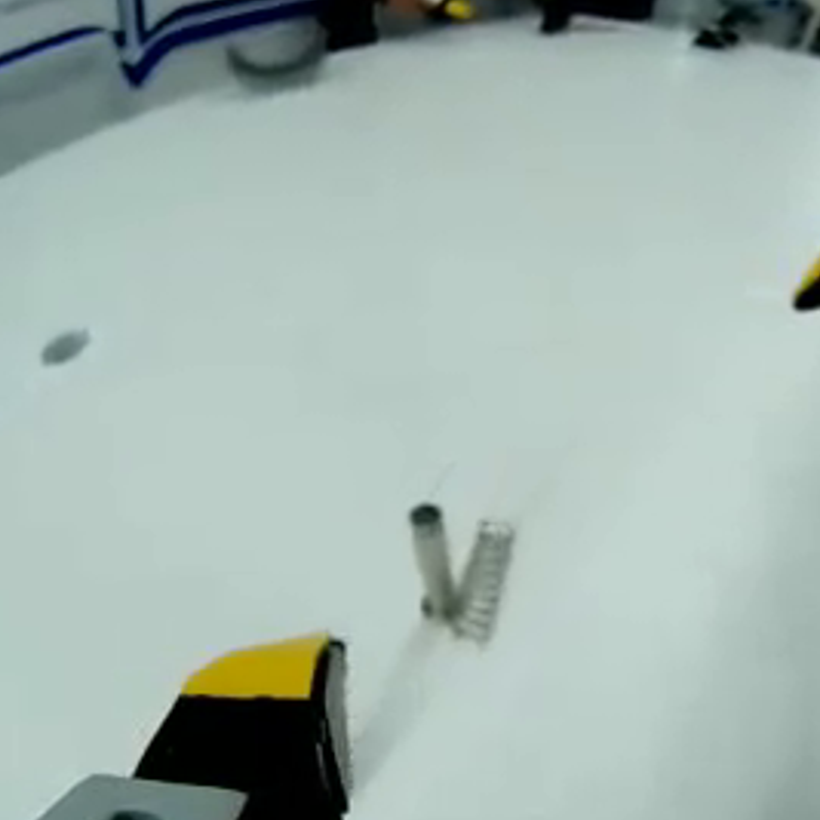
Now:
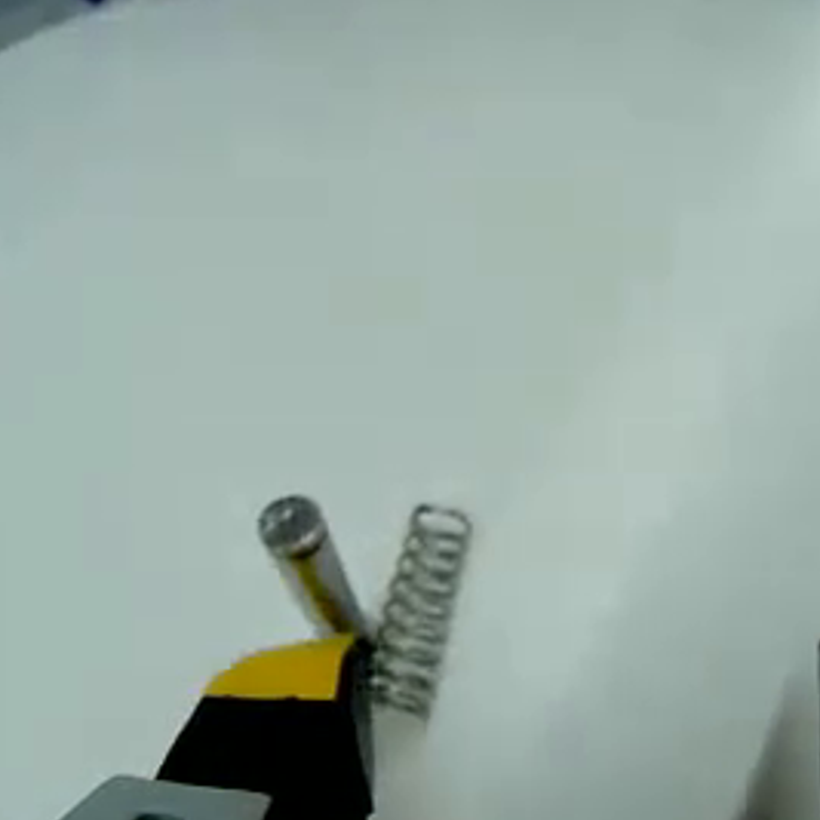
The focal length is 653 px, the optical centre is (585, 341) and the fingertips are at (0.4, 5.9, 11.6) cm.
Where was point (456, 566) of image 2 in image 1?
[504, 562]
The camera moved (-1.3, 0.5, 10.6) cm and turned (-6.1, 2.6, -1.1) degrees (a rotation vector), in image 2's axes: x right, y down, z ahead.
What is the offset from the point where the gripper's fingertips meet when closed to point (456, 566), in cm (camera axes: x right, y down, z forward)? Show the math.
In image 1: (504, 562)
Lens distortion: small
Without the rotation = (504, 562) rotated by (6.1, -2.6, 1.1) degrees = (473, 486)
Shift in y = 486 - 566 = -80 px
Pixels from centre = 486 - 341 = 145 px
Depth = (focal length · move down - pixels from centre · move ahead) / shift = (653 · 0.5 - 145 · 10.6) / (-80) = (326.5 - 1537) / (-80) = -1210.5 / (-80) = 15.1 cm
Right of the camera ≈ -3.2 cm
Down from the camera ≈ 5.5 cm
Offset = (right, down, depth) - fingertips = (-3.2, 5.5, 15.1) - (0.4, 5.9, 11.6) = (-3.6, -0.4, 3.5) cm
Is that point where the fingertips would close? no
